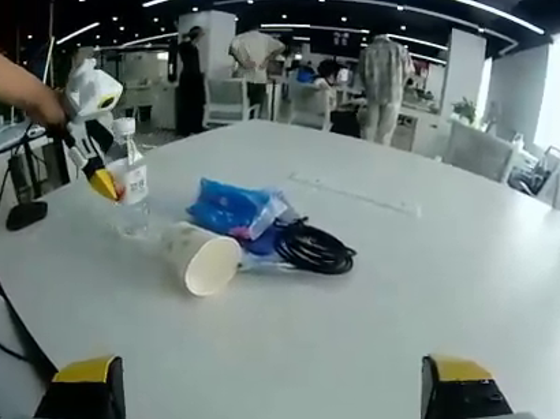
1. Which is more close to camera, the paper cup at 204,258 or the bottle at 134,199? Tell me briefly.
The closer one is the paper cup.
